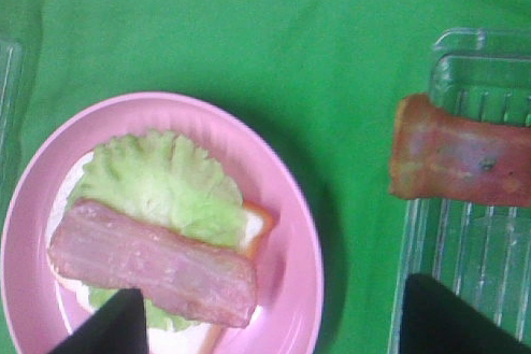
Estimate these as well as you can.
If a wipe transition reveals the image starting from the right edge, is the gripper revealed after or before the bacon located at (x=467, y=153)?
After
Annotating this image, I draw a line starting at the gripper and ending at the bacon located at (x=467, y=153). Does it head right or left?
Right
